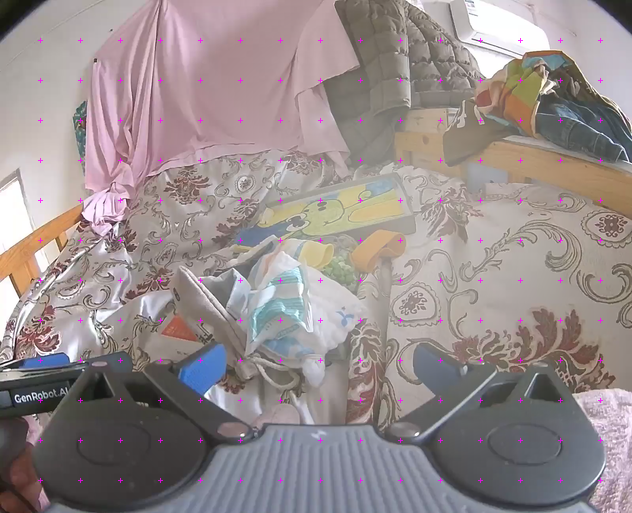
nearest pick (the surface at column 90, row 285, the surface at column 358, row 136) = surface at column 90, row 285
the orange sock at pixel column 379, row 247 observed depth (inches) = 17.3
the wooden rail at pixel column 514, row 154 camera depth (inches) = 16.6
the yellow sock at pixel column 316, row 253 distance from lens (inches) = 15.0
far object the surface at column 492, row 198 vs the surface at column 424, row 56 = surface at column 424, row 56
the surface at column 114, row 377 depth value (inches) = 2.6
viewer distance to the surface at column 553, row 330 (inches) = 9.3
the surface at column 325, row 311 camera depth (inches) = 12.7
